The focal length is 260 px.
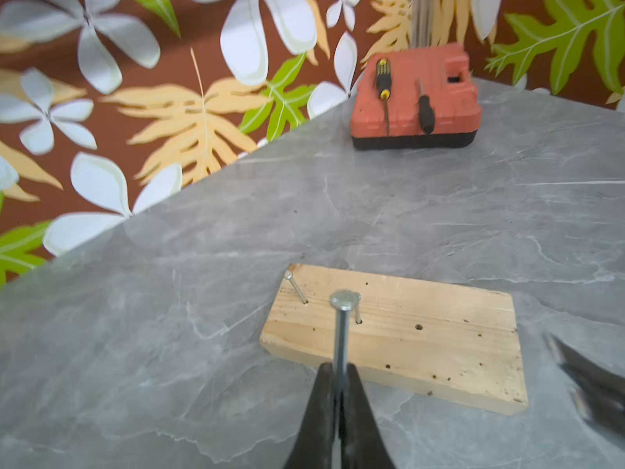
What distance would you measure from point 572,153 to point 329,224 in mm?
345

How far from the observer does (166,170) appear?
1.599ft

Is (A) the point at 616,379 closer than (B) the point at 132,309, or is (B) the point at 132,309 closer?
(A) the point at 616,379

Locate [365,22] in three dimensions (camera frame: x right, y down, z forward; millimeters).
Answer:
(114, -422, 547)

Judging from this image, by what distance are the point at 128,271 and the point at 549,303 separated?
0.499 meters

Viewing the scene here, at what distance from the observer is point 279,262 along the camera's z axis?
33.5 centimetres

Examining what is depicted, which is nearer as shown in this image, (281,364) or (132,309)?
(281,364)

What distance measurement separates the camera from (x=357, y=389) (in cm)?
7.9

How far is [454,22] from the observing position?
0.556 m

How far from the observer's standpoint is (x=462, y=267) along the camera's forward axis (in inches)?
10.59

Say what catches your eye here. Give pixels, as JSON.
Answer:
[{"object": "nail", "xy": [342, 324]}]

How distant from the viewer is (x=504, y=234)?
11.00 inches

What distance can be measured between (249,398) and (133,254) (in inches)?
11.15

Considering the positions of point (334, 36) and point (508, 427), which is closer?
point (508, 427)

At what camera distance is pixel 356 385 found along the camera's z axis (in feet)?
0.265

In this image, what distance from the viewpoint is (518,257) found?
0.259m

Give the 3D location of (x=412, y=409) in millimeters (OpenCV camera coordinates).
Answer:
(81, 132, 206)

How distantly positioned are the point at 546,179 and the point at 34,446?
2.002ft
